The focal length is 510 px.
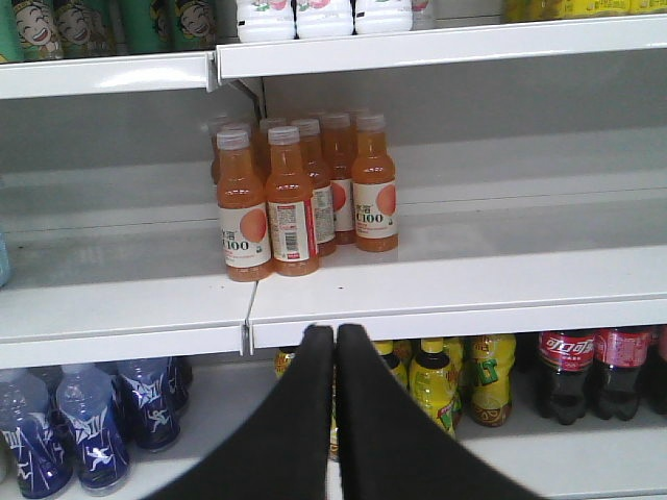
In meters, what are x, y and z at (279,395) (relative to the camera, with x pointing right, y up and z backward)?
(-0.008, -0.026, -0.085)

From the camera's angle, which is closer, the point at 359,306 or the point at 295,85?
the point at 359,306

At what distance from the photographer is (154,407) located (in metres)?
0.806

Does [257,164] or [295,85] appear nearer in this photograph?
[257,164]

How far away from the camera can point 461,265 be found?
2.299 feet

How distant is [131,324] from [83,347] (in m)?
0.056

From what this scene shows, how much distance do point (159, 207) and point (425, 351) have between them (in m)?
0.512

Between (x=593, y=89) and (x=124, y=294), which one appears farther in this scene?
(x=593, y=89)

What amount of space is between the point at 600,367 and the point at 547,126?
15.51 inches

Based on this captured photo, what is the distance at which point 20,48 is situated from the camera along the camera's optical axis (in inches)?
21.38

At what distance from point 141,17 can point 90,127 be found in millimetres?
218

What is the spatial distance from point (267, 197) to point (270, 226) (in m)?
0.041

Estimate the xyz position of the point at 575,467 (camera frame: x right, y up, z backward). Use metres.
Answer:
(0.350, -0.329, -0.740)

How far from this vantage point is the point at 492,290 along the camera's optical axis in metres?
0.629

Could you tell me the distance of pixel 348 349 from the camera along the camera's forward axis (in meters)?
0.102

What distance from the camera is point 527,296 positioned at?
609 mm

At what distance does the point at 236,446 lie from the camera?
0.070 metres

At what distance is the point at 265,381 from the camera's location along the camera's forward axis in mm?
972

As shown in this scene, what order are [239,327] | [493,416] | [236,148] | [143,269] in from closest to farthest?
1. [239,327]
2. [236,148]
3. [143,269]
4. [493,416]

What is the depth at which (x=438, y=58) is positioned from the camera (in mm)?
484

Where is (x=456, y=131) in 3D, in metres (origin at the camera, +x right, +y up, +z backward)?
(0.213, 0.176, -0.867)

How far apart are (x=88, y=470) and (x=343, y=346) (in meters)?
0.781

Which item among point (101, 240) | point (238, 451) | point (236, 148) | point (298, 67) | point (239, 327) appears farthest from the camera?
point (101, 240)
